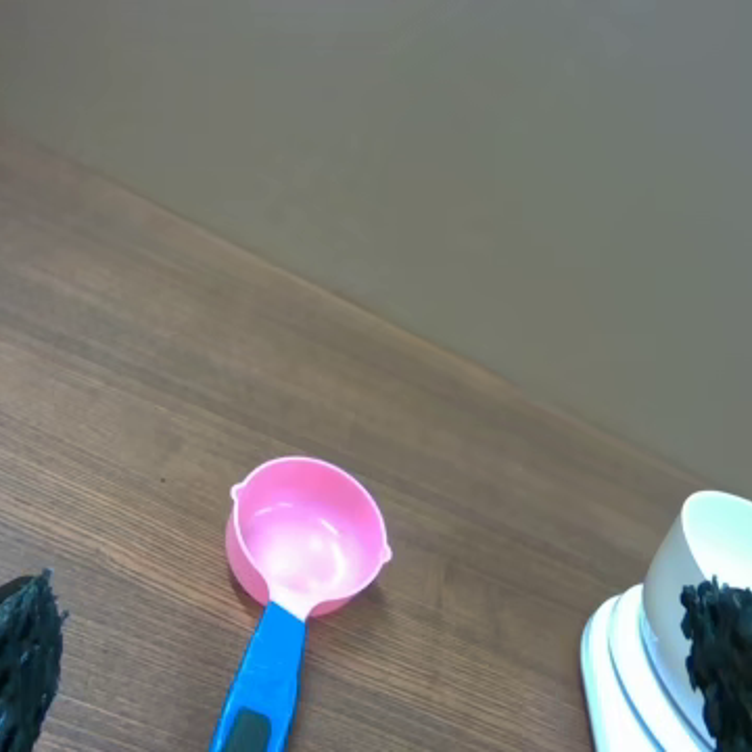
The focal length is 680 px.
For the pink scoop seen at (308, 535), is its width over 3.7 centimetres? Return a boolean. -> true
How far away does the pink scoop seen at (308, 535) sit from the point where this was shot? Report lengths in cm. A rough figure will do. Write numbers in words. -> thirty-four centimetres
